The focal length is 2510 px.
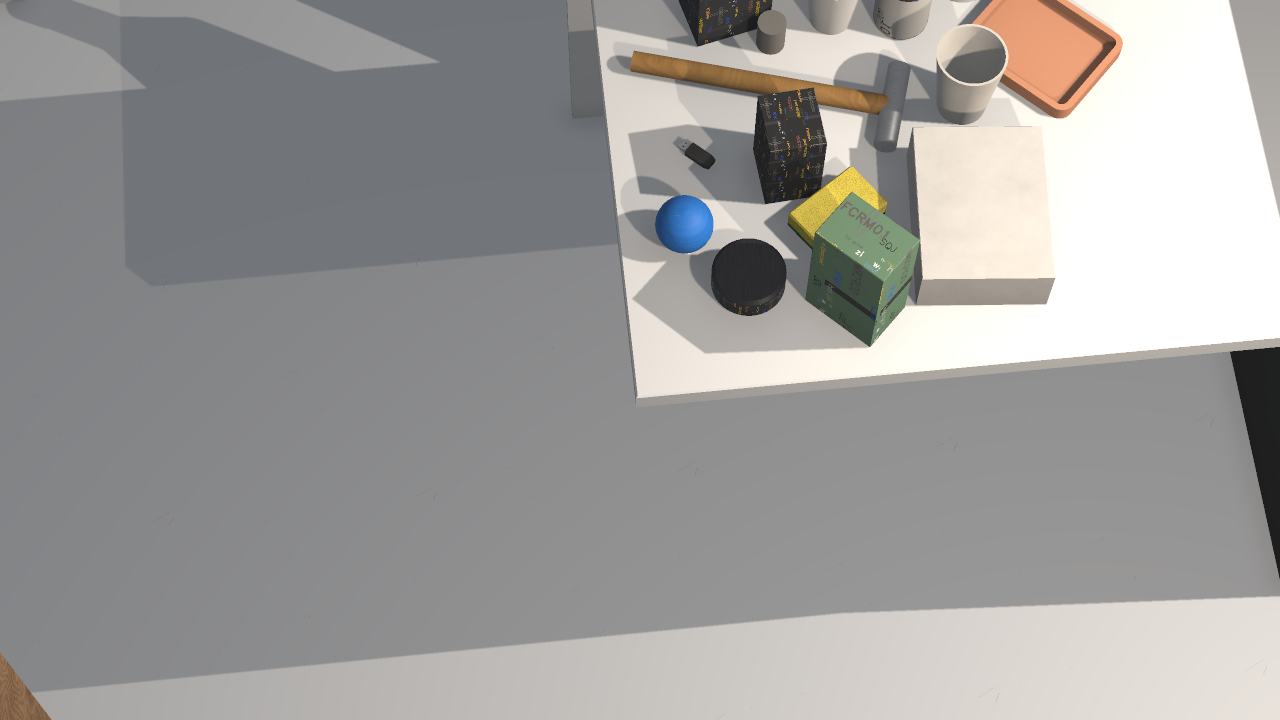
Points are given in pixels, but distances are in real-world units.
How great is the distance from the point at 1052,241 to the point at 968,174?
133mm

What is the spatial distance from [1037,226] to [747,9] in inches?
17.16

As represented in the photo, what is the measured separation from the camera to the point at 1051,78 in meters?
2.976

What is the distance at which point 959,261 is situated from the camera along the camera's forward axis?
2803 mm

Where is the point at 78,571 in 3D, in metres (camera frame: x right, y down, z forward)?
(-0.831, 0.313, 3.720)

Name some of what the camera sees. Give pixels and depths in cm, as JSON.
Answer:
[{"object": "box", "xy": [789, 145], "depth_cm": 279.9}, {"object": "ball", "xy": [684, 224], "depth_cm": 282.8}]

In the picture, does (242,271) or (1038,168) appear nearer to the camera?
(1038,168)

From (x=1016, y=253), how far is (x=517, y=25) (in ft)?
4.934

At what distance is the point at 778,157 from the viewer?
281.0 centimetres

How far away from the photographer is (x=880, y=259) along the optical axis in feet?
8.831

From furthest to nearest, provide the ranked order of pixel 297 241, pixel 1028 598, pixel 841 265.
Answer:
pixel 297 241
pixel 1028 598
pixel 841 265

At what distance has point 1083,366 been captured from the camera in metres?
3.860

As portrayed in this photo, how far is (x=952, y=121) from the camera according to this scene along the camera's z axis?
2950 millimetres

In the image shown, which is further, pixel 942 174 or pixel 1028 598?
pixel 1028 598

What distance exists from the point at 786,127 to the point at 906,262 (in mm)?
219

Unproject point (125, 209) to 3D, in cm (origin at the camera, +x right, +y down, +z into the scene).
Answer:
(-81.2, -23.8, 396.8)

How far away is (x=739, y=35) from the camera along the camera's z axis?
3.003 m

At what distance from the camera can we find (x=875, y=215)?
271.3cm
